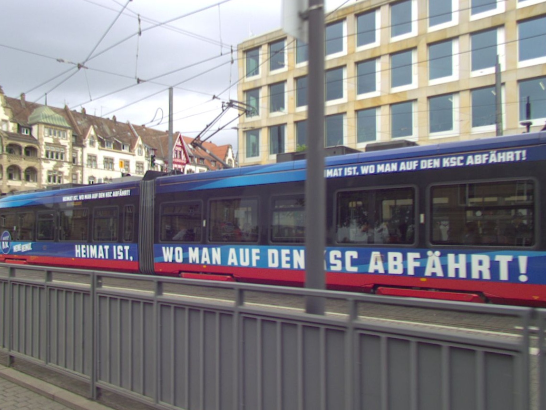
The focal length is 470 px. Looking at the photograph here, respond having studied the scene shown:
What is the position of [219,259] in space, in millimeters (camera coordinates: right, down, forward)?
(-1494, 1456, 12940)

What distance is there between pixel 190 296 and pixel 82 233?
1047cm

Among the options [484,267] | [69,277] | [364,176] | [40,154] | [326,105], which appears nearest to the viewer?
[326,105]

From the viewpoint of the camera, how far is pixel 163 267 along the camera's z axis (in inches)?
559

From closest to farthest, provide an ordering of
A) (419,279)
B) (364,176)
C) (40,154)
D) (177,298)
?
1. (419,279)
2. (364,176)
3. (177,298)
4. (40,154)

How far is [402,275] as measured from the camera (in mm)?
10141

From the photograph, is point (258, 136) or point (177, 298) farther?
point (258, 136)

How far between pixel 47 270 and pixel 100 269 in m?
3.83

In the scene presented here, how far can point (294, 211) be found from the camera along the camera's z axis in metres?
11.7

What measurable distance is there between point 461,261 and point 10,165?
2646 inches

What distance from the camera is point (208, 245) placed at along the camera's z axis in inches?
518

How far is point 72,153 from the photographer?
73309 mm

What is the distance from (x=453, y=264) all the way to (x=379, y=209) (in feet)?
11.8

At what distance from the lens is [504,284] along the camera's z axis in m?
9.15

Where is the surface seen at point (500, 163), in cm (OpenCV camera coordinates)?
(410, -73, 936)

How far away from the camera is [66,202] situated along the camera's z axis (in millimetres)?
17597

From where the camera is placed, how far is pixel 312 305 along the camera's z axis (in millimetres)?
10632

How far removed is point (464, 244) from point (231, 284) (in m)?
5.79

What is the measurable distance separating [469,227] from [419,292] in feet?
5.03

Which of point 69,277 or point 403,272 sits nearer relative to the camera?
point 403,272

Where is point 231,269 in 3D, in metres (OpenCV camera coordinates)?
(-1.12, 1.68, 12.68)

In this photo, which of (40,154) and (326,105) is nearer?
(326,105)

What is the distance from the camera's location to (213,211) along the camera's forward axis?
16188 mm
